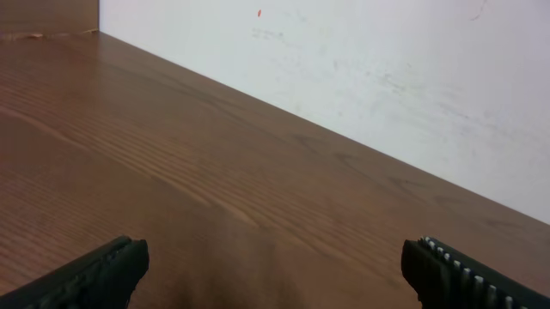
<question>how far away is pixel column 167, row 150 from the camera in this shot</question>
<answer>374 mm</answer>
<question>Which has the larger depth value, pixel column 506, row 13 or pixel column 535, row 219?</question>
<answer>Pixel column 535, row 219</answer>
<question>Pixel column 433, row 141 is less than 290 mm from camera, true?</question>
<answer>No</answer>
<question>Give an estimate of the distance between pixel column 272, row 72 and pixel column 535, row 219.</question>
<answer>651 mm</answer>
